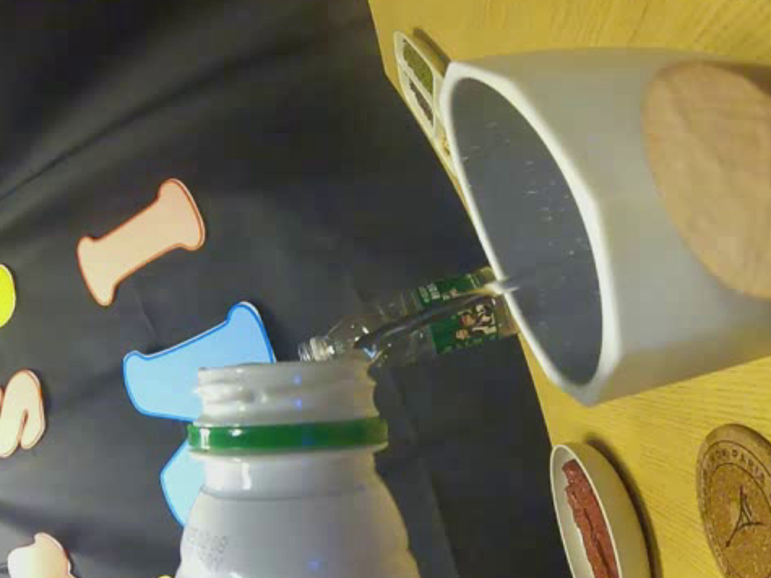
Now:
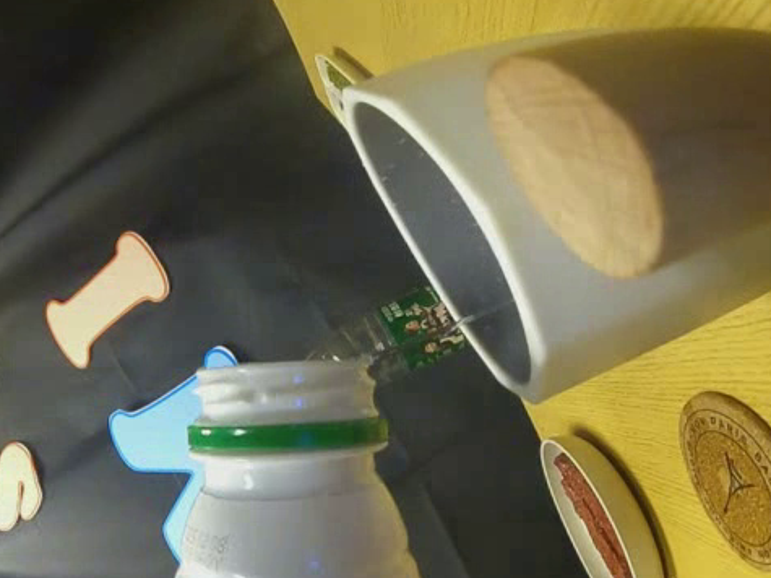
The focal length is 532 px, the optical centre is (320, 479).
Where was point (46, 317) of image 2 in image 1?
[77, 252]
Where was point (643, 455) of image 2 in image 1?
[655, 475]
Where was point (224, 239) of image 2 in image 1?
[268, 198]
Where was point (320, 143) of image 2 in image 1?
[381, 117]
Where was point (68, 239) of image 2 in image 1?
[112, 179]
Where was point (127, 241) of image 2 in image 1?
[170, 187]
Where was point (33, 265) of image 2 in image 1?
[72, 200]
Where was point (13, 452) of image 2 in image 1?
[23, 380]
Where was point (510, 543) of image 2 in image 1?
[502, 538]
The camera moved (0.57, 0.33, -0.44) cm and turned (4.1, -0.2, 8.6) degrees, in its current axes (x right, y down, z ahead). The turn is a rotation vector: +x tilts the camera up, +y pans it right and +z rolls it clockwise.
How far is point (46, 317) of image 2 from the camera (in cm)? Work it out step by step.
Same point in image 1: (77, 252)
Lens distortion: too large to triangulate
Depth ≈ 79.8 cm
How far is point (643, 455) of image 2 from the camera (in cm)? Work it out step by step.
Same point in image 1: (655, 475)
Lens distortion: too large to triangulate
Depth ≈ 27.9 cm
